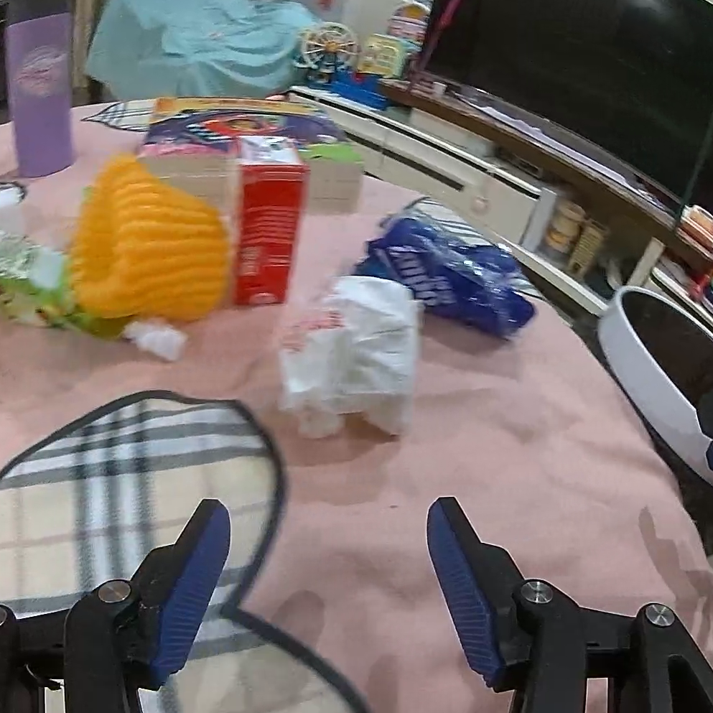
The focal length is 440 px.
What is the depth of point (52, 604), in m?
0.12
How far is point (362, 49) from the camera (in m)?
1.45
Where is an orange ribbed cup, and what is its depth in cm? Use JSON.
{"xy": [145, 246], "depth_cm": 15.3}
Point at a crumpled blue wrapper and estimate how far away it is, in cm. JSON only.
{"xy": [446, 271], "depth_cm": 23.1}
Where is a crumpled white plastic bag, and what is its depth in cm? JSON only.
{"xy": [353, 354], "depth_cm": 15.9}
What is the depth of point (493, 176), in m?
1.20
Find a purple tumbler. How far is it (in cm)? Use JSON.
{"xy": [41, 88], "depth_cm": 26.5}
